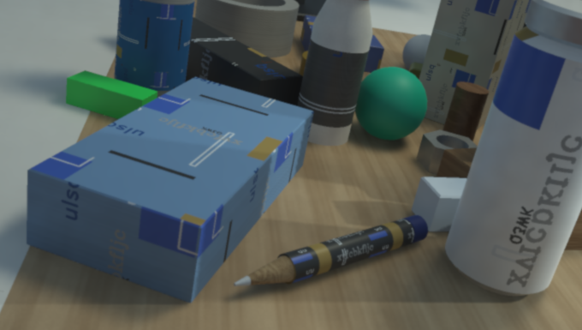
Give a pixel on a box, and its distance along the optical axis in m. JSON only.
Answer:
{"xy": [168, 185], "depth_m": 0.310}

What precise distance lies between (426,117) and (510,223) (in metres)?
0.266

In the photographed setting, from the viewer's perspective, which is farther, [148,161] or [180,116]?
[180,116]

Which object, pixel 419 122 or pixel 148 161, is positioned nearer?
pixel 148 161

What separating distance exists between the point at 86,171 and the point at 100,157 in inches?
0.66

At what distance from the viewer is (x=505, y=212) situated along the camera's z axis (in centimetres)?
33.1

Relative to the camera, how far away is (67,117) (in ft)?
1.497

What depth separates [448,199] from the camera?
392 millimetres

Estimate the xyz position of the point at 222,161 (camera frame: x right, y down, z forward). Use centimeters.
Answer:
(-3.5, -0.2, 34.3)

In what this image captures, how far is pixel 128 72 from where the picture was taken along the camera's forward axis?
483 mm

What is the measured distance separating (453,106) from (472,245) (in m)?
0.194

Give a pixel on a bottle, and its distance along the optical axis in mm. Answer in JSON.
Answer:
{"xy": [337, 57], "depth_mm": 463}

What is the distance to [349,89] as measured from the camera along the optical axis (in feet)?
1.565

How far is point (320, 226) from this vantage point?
0.384 meters

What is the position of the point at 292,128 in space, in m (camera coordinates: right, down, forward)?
(0.001, -0.022, 0.401)

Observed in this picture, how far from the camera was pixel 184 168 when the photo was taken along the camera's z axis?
0.329 m

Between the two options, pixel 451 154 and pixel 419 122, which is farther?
pixel 419 122

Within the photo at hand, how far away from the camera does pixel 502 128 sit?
1.065ft

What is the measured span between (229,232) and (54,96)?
0.226 meters

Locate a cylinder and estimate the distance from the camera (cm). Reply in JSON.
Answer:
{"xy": [466, 110], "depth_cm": 51.1}

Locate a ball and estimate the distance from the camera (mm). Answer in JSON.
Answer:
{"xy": [391, 103], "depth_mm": 489}
